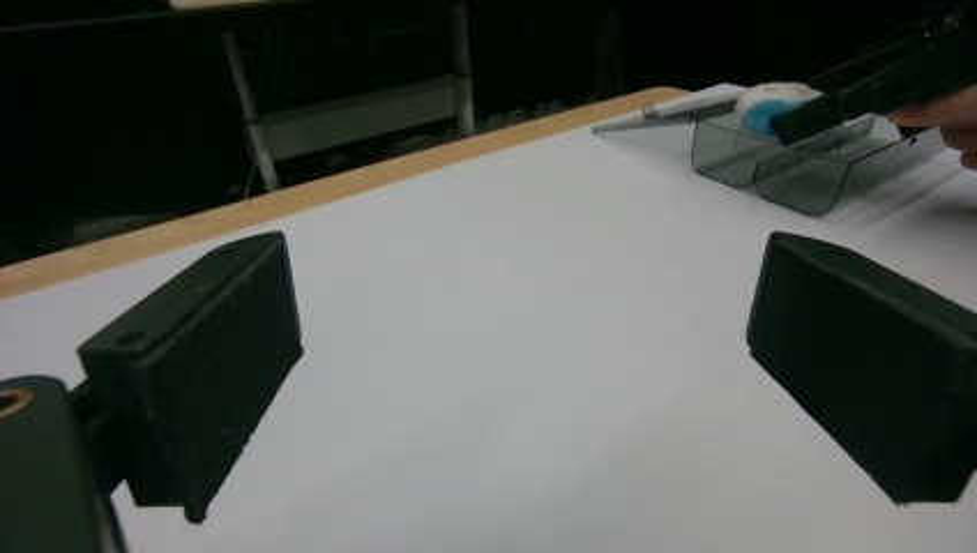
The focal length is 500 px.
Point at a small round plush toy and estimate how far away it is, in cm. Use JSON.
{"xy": [770, 97], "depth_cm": 37.3}
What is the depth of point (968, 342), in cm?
6.1
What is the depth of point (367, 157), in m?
2.183
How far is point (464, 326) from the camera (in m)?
0.279
